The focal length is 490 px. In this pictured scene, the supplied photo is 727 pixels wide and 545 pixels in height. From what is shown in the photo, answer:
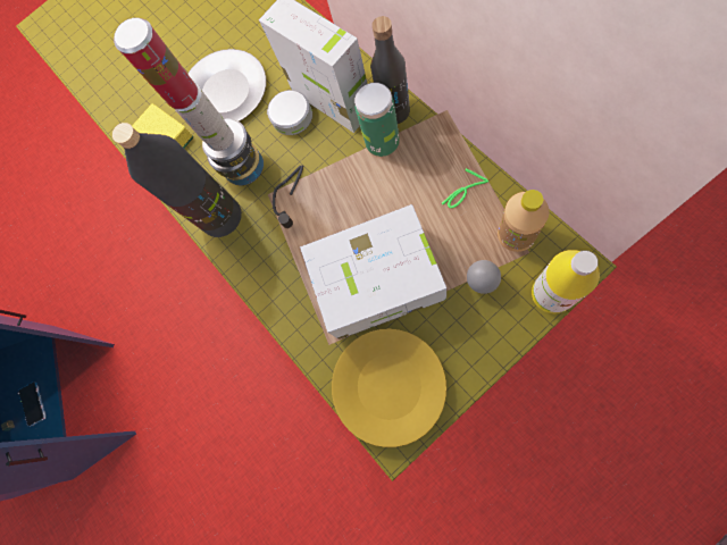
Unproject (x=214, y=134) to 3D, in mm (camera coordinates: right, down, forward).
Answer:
(-252, -233, 825)

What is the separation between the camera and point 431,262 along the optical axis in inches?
30.87

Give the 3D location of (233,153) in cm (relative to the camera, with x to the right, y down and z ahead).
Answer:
(-23.2, -21.2, 87.3)

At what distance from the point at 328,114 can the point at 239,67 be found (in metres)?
0.240

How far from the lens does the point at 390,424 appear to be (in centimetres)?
80.8

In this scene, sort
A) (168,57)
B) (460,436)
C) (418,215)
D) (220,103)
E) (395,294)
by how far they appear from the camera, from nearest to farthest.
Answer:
(168,57), (395,294), (418,215), (220,103), (460,436)

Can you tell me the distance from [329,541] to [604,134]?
4.653ft

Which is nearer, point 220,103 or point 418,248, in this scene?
point 418,248

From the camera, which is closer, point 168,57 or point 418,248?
point 168,57

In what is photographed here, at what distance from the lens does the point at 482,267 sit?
0.803 meters

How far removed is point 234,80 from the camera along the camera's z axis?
1038mm

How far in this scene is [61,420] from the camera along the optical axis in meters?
1.784

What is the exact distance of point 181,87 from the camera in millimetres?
709

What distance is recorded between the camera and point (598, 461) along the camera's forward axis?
1.502 m

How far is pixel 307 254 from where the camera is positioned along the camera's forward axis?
2.689 feet

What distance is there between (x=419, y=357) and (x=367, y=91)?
45.5cm

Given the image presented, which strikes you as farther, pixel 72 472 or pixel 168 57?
pixel 72 472

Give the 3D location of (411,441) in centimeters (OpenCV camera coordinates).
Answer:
(7.7, 26.9, 77.9)

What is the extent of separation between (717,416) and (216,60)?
1.710 m

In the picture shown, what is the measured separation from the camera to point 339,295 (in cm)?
79.3

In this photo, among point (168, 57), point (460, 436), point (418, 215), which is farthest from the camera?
point (460, 436)

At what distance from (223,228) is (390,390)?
1.409 ft

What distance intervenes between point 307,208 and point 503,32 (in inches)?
26.08
